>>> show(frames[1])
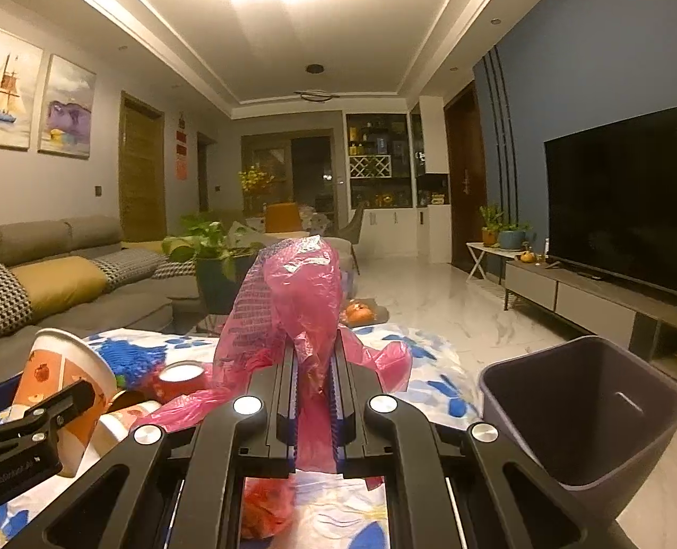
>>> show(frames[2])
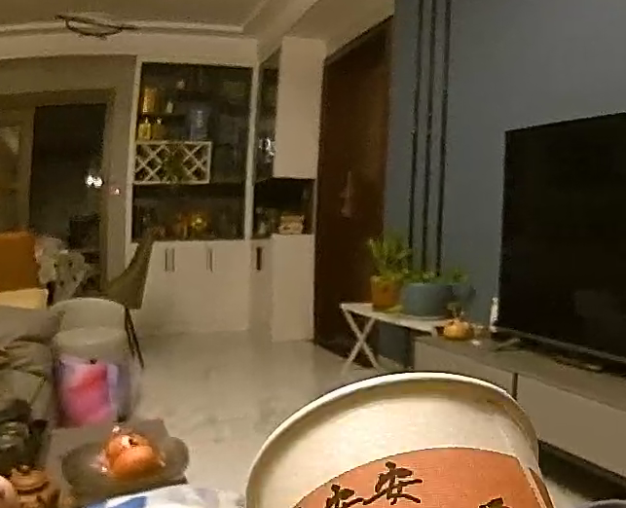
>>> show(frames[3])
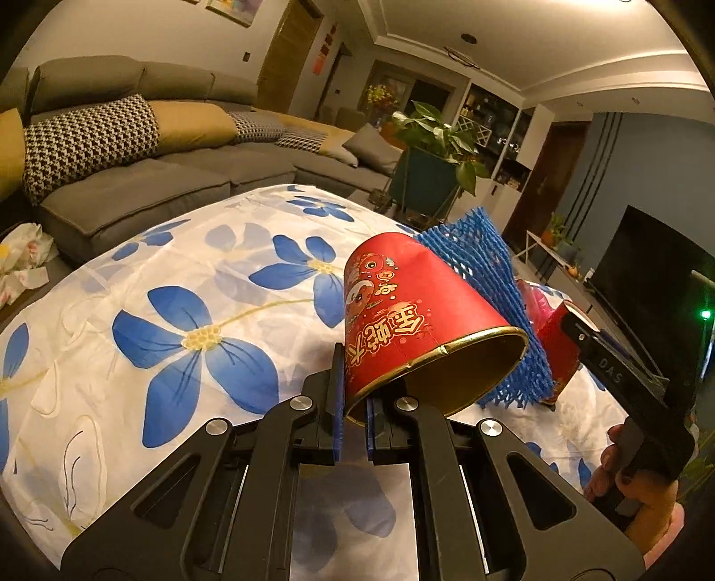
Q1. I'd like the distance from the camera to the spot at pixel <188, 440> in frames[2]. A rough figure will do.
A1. 2.4 metres

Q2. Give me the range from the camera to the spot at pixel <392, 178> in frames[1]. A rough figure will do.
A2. 5.1 metres

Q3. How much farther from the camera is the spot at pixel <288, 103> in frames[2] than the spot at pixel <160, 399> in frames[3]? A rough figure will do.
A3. 4.6 metres

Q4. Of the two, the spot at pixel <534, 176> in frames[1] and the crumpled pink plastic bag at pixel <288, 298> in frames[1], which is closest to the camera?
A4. The crumpled pink plastic bag at pixel <288, 298> in frames[1]

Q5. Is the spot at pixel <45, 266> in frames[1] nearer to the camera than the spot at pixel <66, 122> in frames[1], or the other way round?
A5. The spot at pixel <45, 266> in frames[1]

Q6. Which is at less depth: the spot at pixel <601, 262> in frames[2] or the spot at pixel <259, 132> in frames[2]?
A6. The spot at pixel <601, 262> in frames[2]

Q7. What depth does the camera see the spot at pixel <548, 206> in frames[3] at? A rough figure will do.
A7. 3.0 metres

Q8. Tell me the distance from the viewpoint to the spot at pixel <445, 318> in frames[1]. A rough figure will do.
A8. 2.3 metres

